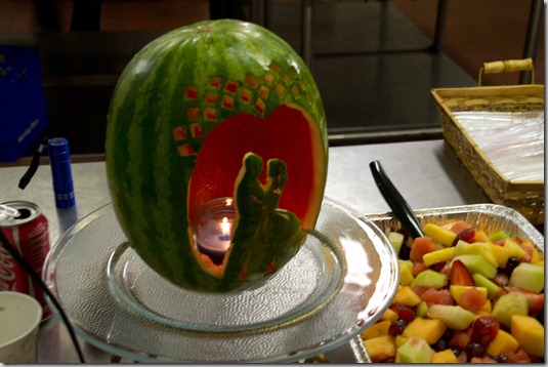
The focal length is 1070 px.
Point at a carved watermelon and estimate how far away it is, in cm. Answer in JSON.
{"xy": [216, 151], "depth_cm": 117.8}
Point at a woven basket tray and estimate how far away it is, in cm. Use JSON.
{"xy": [476, 156], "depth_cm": 153.9}
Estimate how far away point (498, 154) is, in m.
1.596
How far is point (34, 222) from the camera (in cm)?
122.5
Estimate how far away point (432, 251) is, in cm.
135.2
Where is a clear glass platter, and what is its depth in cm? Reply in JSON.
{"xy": [234, 319], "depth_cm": 113.0}
